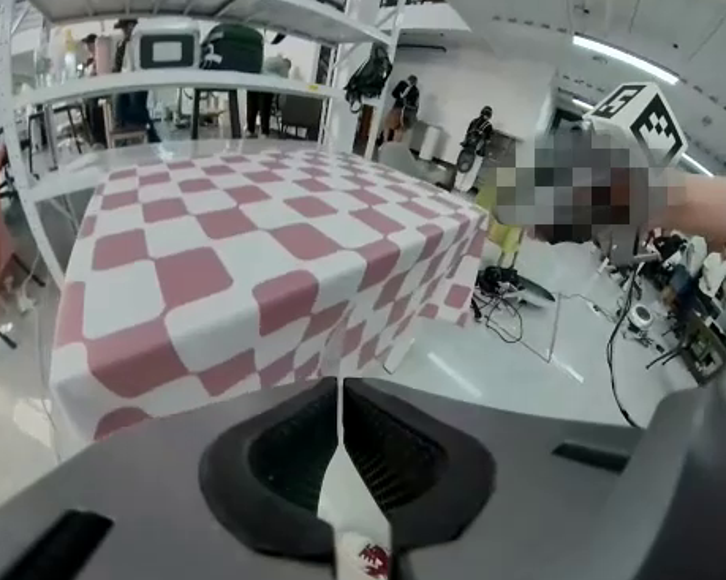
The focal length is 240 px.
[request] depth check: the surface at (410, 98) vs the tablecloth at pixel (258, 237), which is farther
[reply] the surface at (410, 98)
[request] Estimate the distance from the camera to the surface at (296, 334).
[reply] 0.25m
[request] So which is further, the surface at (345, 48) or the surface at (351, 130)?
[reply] the surface at (351, 130)
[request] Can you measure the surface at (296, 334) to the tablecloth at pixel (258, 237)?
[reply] 0.12m
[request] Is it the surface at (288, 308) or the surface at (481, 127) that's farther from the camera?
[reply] the surface at (481, 127)
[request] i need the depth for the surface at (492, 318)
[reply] 1.49m
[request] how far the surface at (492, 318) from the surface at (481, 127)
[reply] 3.81m
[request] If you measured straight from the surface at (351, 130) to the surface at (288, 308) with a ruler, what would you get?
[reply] 2.15m
